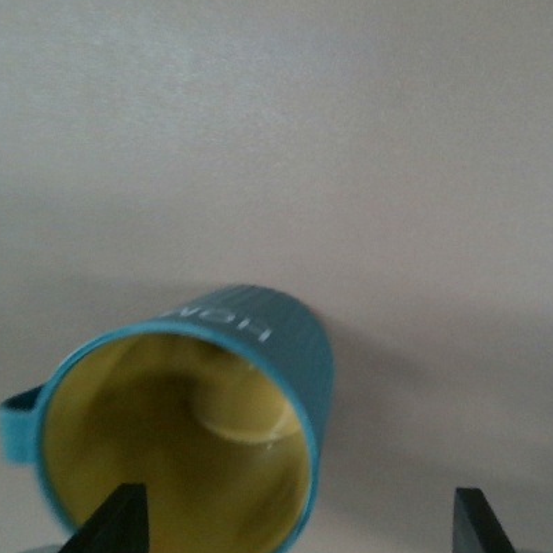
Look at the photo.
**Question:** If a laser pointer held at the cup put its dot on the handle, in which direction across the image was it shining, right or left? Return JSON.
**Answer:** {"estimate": "left"}

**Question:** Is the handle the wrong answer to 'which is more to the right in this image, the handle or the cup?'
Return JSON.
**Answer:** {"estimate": "yes"}

